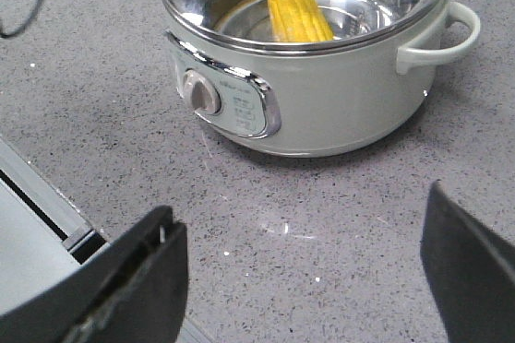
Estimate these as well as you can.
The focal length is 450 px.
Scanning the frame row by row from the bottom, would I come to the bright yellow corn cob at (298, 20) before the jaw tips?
no
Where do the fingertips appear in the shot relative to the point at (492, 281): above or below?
above
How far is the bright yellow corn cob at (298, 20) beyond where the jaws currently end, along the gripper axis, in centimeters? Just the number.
30.7
